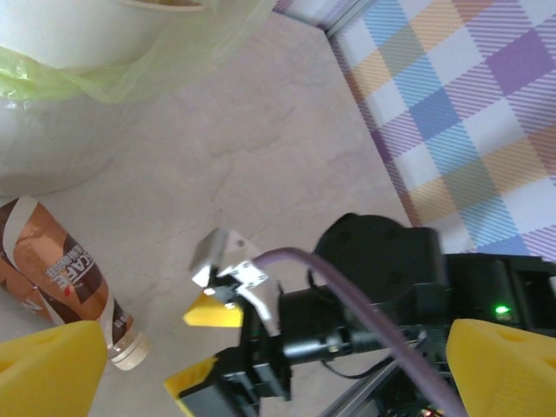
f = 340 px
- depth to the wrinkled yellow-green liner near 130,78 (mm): 170
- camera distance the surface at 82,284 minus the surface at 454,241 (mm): -510
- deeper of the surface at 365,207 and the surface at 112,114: surface at 365,207
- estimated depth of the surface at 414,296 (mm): 191
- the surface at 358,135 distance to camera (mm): 756
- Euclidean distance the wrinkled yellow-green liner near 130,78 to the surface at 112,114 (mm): 76
